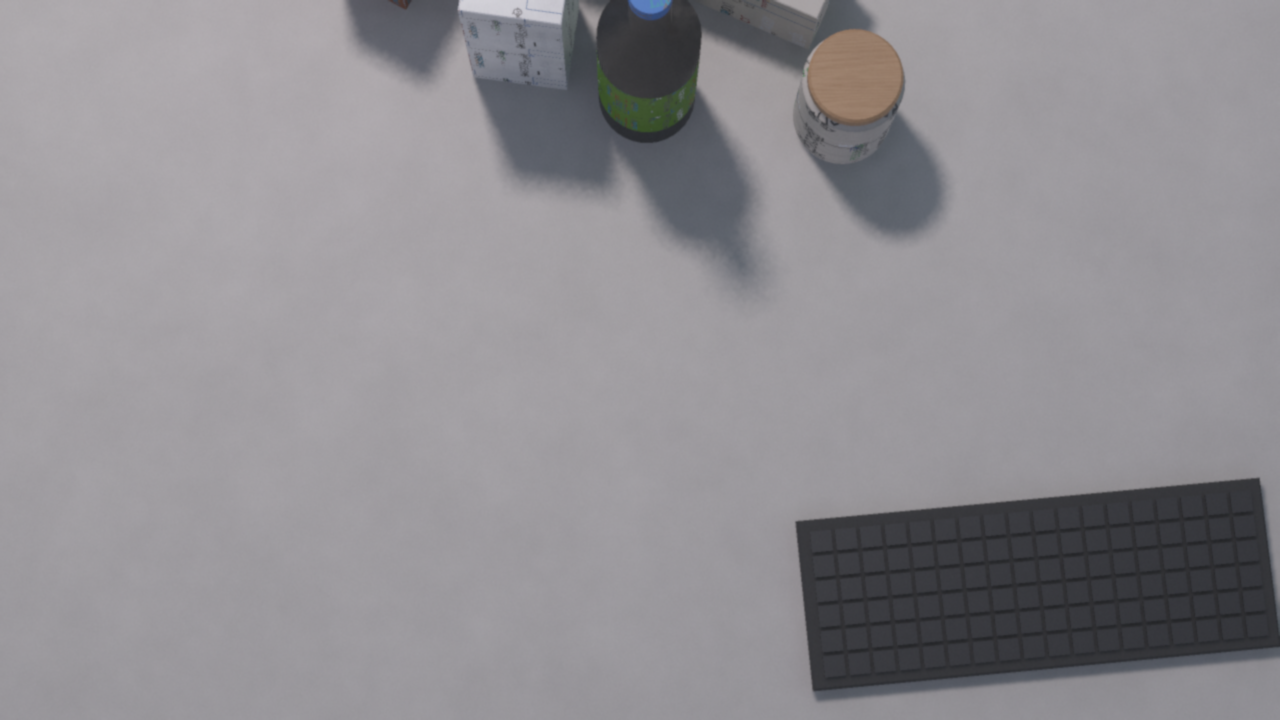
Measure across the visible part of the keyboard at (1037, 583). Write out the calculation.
Actual size ≈ 12.8 cm
Endpoints: (1029, 499), (1045, 668)
Apparent size = √((1045 - 1029)² + (668 - 499)²) = 170 px
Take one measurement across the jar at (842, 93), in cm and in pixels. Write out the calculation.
Actual size ≈ 7.5 cm
Endpoints: (802, 76), (894, 116)
Apparent size = √((894 - 802)² + (116 - 76)²) = 100 px
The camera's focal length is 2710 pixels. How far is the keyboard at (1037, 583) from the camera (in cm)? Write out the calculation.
Depth = focal length · actual size / apparent size = 2710 · 12.8 / 170 = 204.0 cm
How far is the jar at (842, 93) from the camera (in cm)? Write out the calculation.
Depth = focal length · actual size / apparent size = 2710 · 7.5 / 100 = 203.2 cm
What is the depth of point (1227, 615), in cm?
205.9
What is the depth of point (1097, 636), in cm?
205.4
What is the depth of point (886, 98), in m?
1.986
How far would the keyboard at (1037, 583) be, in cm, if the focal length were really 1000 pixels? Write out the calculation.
Depth = focal length · actual size / apparent size = 1000 · 12.8 / 170 = 75.3 cm
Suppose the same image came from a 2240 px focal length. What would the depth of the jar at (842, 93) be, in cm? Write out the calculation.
Depth = focal length · actual size / apparent size = 2240 · 7.5 / 100 = 168.0 cm
